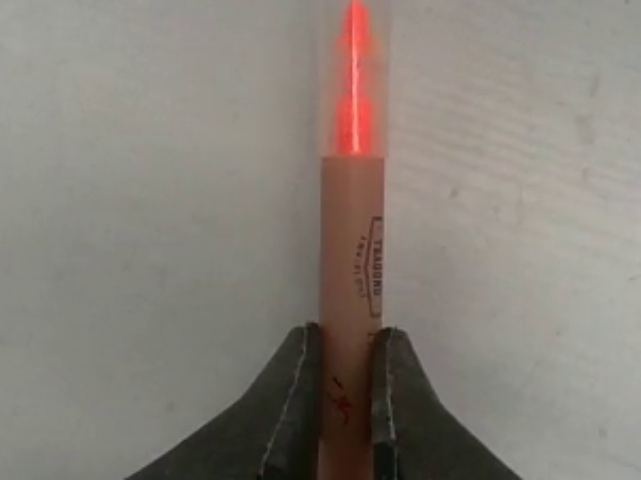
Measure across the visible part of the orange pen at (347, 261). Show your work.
Real size ≈ 1.0 cm
Edges: (322, 261), (383, 263)
Apparent size = √((383 − 322)² + (263 − 261)²) = 61 px
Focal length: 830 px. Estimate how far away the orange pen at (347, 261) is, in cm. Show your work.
Distance from the camera = focal length × real size ÷ apparent size = 830 × 1.0 ÷ 61 = 13.6 cm
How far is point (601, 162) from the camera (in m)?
0.17
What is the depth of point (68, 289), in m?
0.17
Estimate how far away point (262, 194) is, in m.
0.17
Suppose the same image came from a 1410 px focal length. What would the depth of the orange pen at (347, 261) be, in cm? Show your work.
Distance from the camera = focal length × real size ÷ apparent size = 1410 × 1.0 ÷ 61 = 23.1 cm
